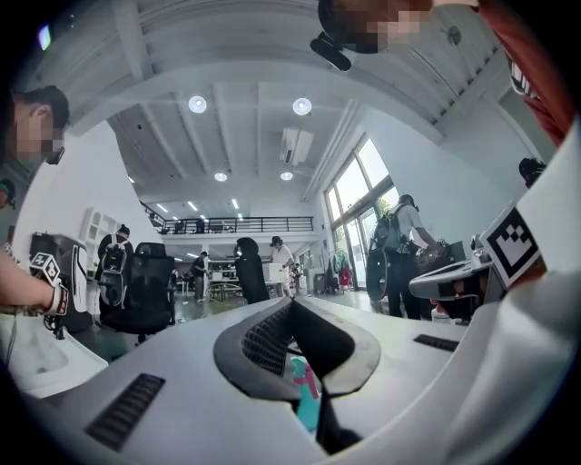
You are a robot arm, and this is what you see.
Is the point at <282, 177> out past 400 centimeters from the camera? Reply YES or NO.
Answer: YES.
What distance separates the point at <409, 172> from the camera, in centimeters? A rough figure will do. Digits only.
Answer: 214
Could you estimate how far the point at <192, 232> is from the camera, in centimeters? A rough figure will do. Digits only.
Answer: 626
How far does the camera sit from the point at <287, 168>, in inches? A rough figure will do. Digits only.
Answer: 261
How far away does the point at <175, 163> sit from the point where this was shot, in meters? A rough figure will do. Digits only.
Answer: 5.18
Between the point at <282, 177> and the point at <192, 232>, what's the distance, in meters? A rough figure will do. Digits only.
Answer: 5.33
